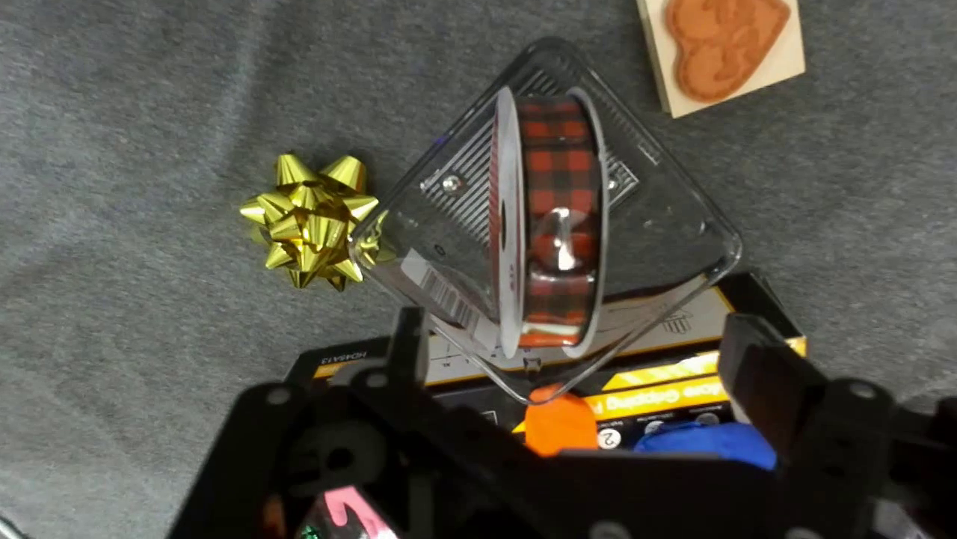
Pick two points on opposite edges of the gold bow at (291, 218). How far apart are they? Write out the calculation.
Physical size: about 5.1 cm
Opposite edges: (243, 215), (356, 224)
Size in the image = sqrt((356 - 243)^2 + (224 - 215)^2) = 113 px
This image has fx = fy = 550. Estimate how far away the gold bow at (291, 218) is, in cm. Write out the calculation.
Distance from the camera = focal length * physical size / size in the image = 550 * 5.1 / 113 = 24.8 cm
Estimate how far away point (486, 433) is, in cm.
9.2
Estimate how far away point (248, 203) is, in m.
0.247
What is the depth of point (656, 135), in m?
0.240
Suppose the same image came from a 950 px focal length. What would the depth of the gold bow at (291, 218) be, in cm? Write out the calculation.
Distance from the camera = focal length * physical size / size in the image = 950 * 5.1 / 113 = 42.9 cm
